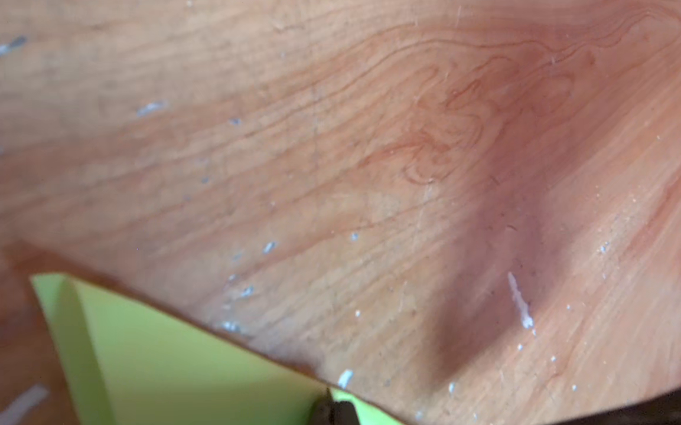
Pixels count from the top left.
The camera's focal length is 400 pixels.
Query: What's the z-distance of the spot at pixel x=73, y=18 from the camera?
Result: 2.6 inches.
Query: please estimate depth for the spot at pixel x=110, y=87
Result: 2.7 inches.
Query: What's farther from the viewpoint: the spot at pixel x=276, y=170 or the spot at pixel x=398, y=372?
Result: The spot at pixel x=398, y=372.
Query: What's farther from the viewpoint: the spot at pixel x=355, y=75 or the spot at pixel x=456, y=159?
Result: The spot at pixel x=456, y=159.
Query: For this image, determine the depth of the spot at pixel x=374, y=140.
Result: 4.4 inches.
